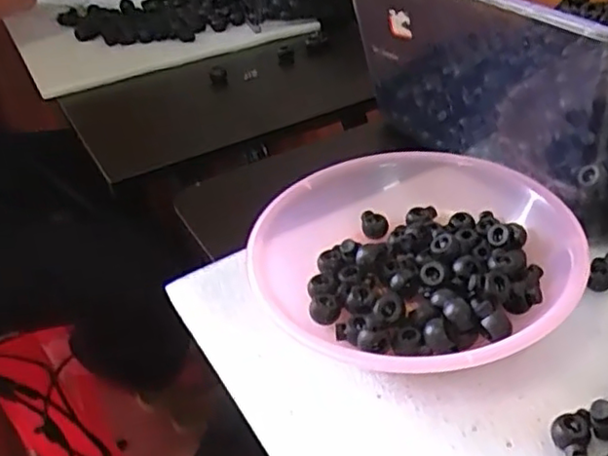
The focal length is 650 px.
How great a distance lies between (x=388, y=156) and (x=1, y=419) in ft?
1.948

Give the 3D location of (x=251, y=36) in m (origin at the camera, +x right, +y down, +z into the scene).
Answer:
(-0.060, -0.227, 0.780)

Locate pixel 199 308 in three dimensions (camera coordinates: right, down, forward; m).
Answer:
(-0.064, 0.050, 0.415)

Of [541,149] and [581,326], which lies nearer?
[581,326]

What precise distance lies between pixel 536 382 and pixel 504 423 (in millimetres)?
34

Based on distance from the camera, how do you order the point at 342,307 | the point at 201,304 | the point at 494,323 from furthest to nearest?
the point at 201,304 → the point at 342,307 → the point at 494,323

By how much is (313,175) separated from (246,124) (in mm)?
306

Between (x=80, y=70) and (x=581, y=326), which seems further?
(x=80, y=70)

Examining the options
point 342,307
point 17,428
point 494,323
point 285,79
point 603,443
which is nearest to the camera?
point 603,443

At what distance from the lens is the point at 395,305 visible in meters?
0.354

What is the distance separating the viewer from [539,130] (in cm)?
40.8

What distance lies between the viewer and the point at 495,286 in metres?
0.351

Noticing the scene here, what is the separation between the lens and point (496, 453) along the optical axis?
11.81 inches

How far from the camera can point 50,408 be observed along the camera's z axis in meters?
0.820

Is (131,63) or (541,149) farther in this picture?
(131,63)

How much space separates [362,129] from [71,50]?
15.55 inches

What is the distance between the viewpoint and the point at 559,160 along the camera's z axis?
0.399 m

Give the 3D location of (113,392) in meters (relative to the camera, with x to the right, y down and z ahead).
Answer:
(-0.354, 0.308, 1.268)

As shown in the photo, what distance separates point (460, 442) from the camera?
30.8 cm

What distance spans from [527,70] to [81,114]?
0.469 metres

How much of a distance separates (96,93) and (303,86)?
0.709 feet

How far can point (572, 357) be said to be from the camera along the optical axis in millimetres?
336

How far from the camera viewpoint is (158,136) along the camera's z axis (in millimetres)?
745
